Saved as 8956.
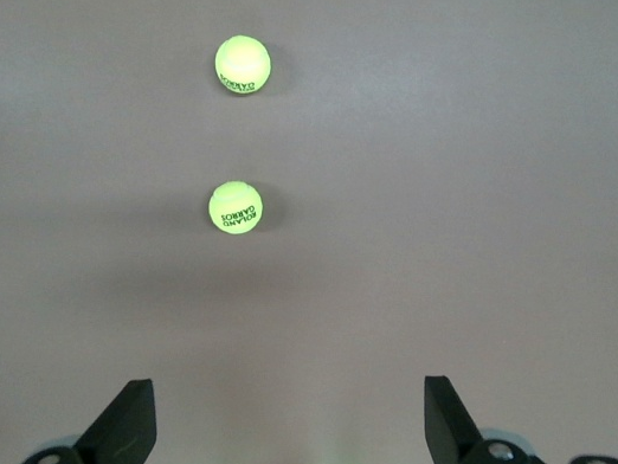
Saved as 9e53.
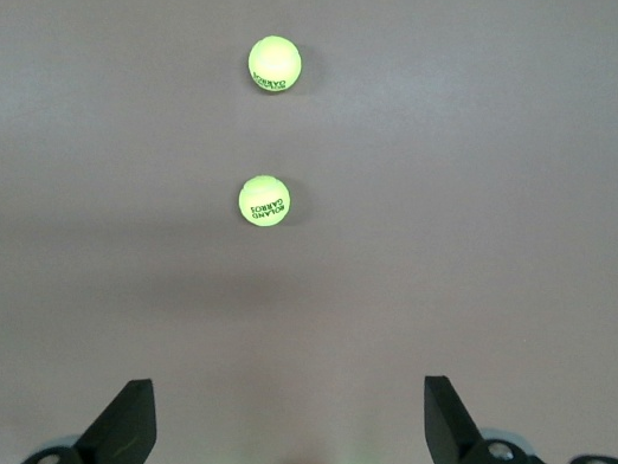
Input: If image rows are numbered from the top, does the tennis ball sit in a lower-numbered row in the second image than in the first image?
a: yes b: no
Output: b: no
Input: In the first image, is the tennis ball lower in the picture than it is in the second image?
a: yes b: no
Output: b: no
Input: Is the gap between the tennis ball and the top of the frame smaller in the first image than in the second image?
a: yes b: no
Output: a: yes
